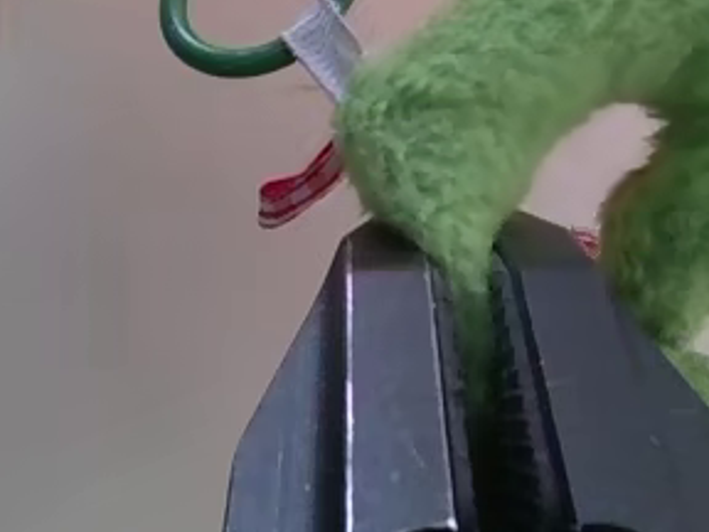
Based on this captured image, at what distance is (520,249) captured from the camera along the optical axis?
0.084 m

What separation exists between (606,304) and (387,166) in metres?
0.022

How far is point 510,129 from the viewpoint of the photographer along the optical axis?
0.087 m

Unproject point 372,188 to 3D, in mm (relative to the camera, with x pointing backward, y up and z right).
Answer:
(-86, 7, 2)

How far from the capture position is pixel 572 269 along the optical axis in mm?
81

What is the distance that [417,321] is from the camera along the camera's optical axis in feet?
0.245

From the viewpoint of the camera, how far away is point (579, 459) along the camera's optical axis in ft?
0.210

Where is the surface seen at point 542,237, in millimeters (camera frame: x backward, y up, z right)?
(-87, 3, 17)

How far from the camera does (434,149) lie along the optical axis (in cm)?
8.5

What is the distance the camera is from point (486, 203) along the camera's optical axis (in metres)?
0.086

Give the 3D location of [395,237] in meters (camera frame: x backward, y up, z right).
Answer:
(-0.086, 0.003, 0.004)

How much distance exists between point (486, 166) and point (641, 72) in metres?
0.017

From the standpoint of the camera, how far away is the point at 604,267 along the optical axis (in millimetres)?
96

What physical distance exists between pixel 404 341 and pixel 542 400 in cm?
1.1

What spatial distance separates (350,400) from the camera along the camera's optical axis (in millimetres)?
68
